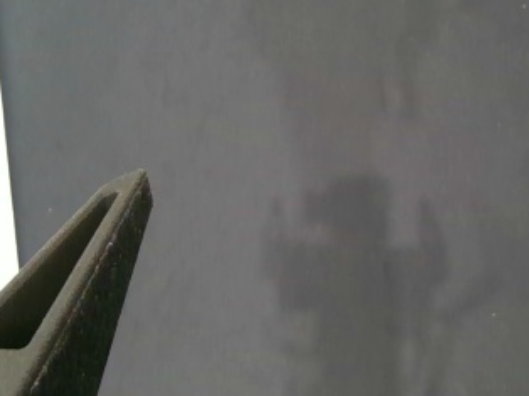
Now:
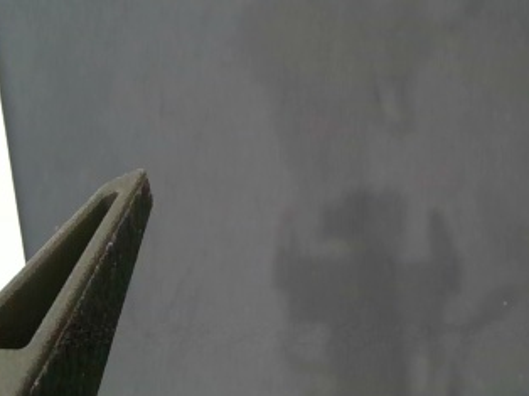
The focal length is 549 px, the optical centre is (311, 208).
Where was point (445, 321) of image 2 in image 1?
[434, 325]
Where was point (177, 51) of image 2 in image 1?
[184, 39]
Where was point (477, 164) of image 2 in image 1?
[477, 174]
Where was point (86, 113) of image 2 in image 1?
[88, 96]
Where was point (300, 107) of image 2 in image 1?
[306, 105]
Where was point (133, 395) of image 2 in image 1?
[120, 381]
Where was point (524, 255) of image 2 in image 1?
[516, 266]
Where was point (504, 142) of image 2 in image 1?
[505, 154]
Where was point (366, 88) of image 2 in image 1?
[372, 91]
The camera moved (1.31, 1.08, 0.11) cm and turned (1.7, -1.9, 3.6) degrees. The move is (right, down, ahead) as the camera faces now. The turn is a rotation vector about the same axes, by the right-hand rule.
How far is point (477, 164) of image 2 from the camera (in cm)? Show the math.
Match in image 1: (477, 174)
Lens distortion: small
Corrected for the turn = (477, 174) rotated by (-1.7, 1.9, -3.6) degrees = (495, 179)
Shift in x = 495 - 477 = 18 px
Pixels from centre = 495 - 311 = 184 px
Depth = (focal length * move right - pixels from centre * move ahead) / shift = (549 * 1.31 - 184 * 0.11) / 18 = (719.19 - 20.24) / 18 = 698.95 / 18 = 38.8 cm
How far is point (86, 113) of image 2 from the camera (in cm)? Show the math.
Match in image 1: (88, 96)
Lens distortion: small
Corrected for the turn = (88, 96) rotated by (-1.7, 1.9, -3.6) degrees = (104, 128)
Shift in x = 104 - 86 = 18 px
Pixels from centre = 104 - 311 = -207 px
Depth = (focal length * move right - pixels from centre * move ahead) / shift = (549 * 1.31 - (-207) * 0.11) / 18 = (719.19 - (-22.77)) / 18 = 741.96 / 18 = 41.2 cm
